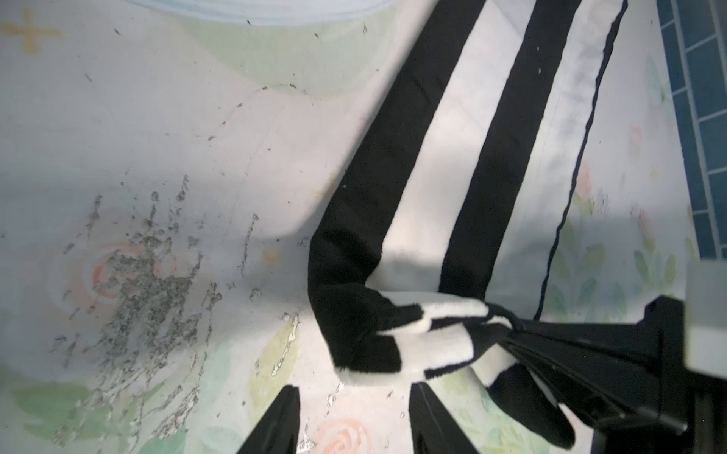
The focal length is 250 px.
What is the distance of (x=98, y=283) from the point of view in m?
0.14

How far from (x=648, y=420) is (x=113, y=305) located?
0.29 metres

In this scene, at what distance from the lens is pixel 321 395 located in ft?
0.59

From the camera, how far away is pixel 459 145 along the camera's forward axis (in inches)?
9.65

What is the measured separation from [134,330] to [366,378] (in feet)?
0.44

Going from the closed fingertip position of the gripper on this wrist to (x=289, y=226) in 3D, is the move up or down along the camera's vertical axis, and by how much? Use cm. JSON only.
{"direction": "up", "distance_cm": 5.7}

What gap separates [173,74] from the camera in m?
0.16

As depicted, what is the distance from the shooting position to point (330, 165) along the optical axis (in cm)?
19.9

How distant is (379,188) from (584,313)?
295 millimetres

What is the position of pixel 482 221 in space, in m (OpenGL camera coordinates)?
(0.119, 0.013, -0.242)

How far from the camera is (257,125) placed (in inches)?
7.12

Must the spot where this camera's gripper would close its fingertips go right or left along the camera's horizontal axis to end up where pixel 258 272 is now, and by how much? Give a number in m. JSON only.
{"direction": "left", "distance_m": 0.068}

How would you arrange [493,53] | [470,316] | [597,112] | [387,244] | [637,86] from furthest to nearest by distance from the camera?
[637,86]
[597,112]
[493,53]
[387,244]
[470,316]

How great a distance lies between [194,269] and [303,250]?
6.9cm

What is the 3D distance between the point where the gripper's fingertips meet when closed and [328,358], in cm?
9.7

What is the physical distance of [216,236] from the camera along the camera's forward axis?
165 mm

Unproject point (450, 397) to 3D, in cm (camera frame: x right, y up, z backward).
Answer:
(8.1, -13.1, -22.0)

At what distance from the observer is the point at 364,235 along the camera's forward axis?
198 mm

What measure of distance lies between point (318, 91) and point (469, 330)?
0.19 meters

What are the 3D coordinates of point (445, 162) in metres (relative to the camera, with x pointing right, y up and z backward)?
(0.082, 0.065, -0.239)

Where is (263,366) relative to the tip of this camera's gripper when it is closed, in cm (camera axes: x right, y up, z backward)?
(-6.2, -3.0, -7.3)

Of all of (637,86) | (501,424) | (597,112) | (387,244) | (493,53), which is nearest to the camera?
(387,244)

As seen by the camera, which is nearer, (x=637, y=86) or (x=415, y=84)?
(x=415, y=84)

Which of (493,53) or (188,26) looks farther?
(493,53)

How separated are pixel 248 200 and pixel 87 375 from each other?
12.3 centimetres

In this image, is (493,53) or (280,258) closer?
(280,258)

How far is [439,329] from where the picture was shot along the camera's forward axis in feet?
0.46
